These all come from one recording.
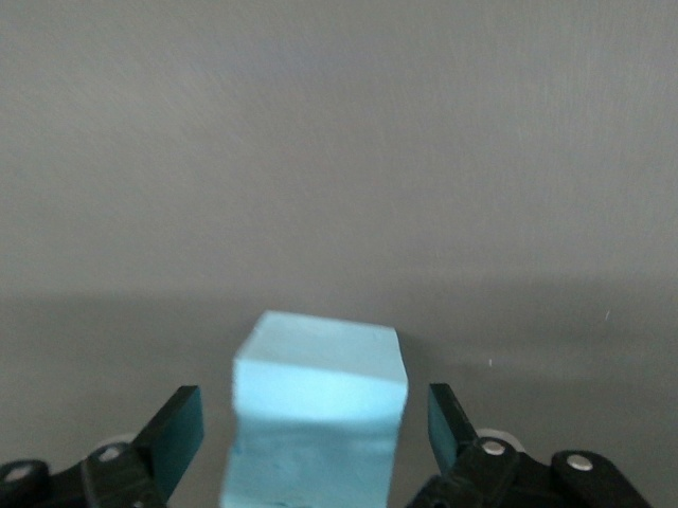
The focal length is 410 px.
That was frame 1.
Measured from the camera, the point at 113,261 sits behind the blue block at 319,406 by 52 mm.
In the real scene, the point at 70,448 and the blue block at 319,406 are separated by 155 mm, point to point.
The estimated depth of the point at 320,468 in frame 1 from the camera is 148 mm.
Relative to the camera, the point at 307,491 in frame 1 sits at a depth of 149 mm.
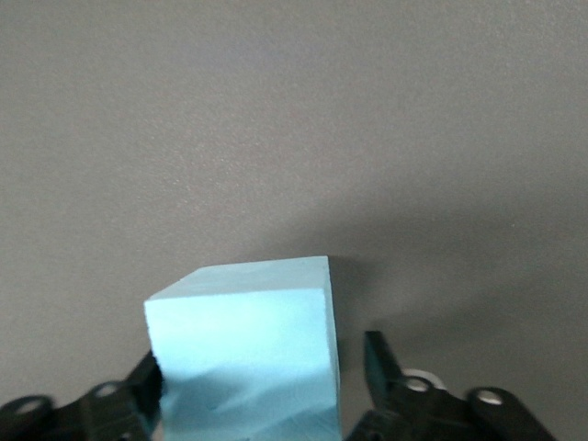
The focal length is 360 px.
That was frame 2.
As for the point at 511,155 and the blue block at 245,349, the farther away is the point at 511,155.
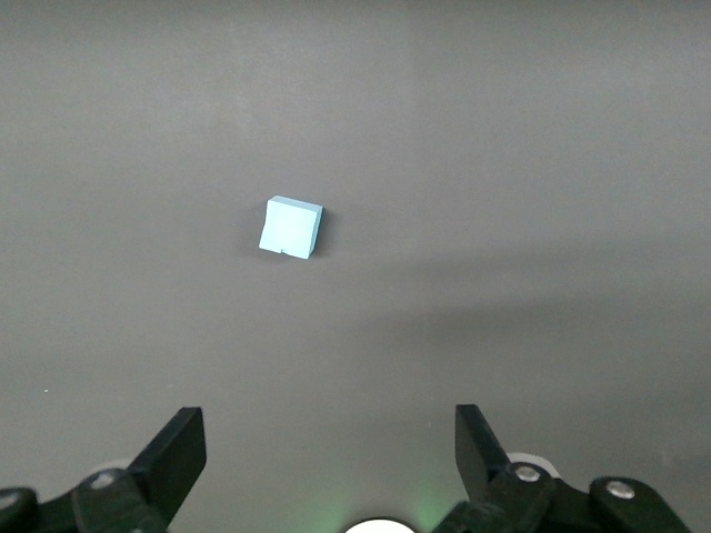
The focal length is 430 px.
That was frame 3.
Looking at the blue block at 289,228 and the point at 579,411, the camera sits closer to the blue block at 289,228.
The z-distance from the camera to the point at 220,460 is 665 mm.
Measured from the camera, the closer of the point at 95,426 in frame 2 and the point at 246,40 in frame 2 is the point at 95,426 in frame 2.
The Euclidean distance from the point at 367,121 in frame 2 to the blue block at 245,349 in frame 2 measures 113 mm.
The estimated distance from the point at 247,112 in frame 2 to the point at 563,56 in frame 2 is 144 mm.
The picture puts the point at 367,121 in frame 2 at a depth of 165 mm.
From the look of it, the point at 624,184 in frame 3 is 558 mm from the camera.
